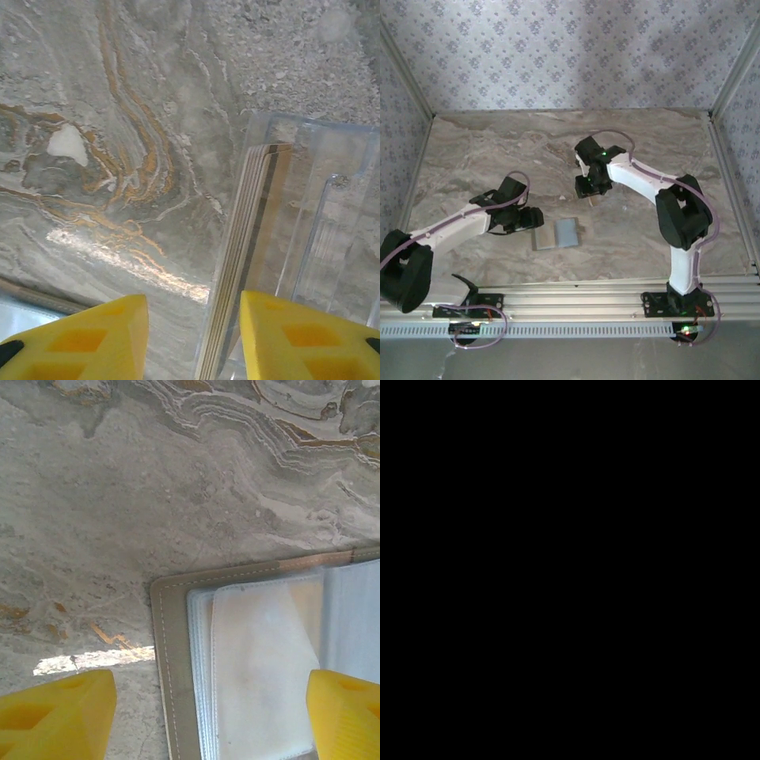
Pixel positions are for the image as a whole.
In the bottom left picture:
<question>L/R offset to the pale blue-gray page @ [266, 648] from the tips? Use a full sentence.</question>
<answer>Measured sideways from the fingers, the position of the pale blue-gray page @ [266, 648] is 26 mm right.</answer>
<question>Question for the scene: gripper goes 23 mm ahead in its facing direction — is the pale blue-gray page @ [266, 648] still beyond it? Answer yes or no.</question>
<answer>yes</answer>
